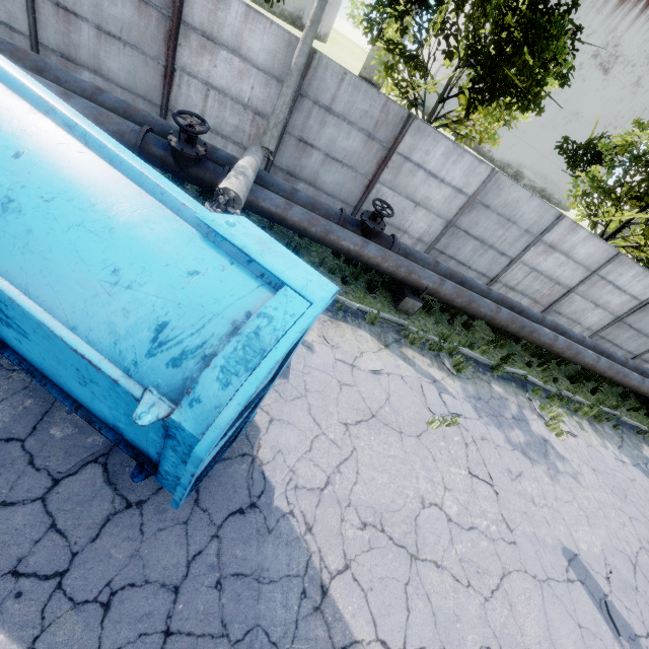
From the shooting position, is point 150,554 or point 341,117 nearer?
point 150,554

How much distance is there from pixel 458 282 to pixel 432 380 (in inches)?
136

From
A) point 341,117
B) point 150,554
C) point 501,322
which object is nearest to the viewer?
point 150,554

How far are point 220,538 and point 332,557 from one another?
1434 mm

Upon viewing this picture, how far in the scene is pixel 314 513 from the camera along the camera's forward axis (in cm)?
436

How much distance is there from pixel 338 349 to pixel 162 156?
519 centimetres

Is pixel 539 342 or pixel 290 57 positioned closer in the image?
pixel 290 57

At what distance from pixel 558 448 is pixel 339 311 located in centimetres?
655

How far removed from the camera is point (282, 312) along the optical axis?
8.13 feet

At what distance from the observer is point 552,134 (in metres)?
62.3

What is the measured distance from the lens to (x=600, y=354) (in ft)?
37.5

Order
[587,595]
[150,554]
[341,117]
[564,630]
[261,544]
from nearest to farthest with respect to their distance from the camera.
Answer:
[150,554] < [261,544] < [564,630] < [587,595] < [341,117]

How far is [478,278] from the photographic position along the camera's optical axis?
11.9 m

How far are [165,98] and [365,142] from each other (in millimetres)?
5236

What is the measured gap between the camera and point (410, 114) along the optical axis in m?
8.41

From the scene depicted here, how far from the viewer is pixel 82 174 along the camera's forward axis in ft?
8.57

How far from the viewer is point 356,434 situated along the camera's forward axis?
5.54 metres

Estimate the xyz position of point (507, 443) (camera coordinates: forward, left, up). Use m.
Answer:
(7.35, -4.14, -2.70)

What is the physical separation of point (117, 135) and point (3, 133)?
4393 mm

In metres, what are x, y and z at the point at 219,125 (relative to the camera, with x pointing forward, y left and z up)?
(8.67, 2.80, 5.33)

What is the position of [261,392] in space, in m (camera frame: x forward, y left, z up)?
(3.05, 0.60, -0.64)

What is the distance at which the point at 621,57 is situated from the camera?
54375mm

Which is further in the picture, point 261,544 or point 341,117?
point 341,117
